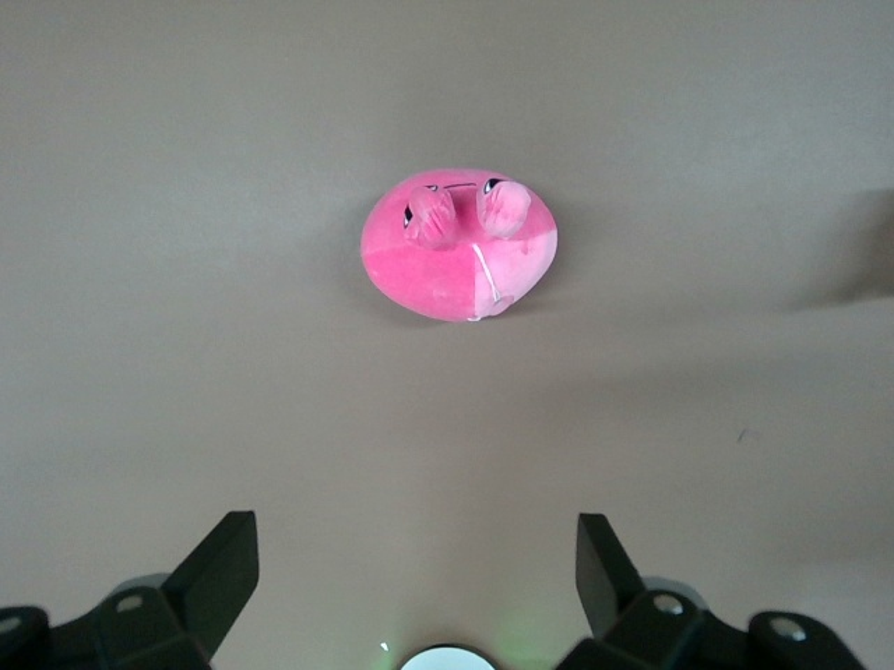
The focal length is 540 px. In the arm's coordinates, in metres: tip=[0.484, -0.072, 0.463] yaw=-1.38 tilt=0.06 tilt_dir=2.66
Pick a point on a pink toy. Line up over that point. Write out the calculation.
Pink toy: pixel (458, 246)
Going straight down, the gripper lands at: (457, 341)
Gap right in the picture ≈ 0.008 m
Gap up in the picture ≈ 0.102 m
Picture right, in the arm's axes = (cos(yaw), sin(yaw)) = (cos(-1.38), sin(-1.38)) = (0.190, -0.982)
Picture up, in the arm's axes = (-sin(yaw), cos(yaw)) = (0.982, 0.190)
Move = gap right · picture right + gap up · picture up = 0.008 · (0.190, -0.982) + 0.102 · (0.982, 0.190) = (0.102, 0.012) m
Goal = tip + move = (0.484, -0.072) + (0.102, 0.012) = (0.586, -0.060) m
Length of the move = √(0.102² + 0.012²) = 0.103 m
Lined up to begin with (within 0.02 m)? 0.103 ≥ 0.02, so no
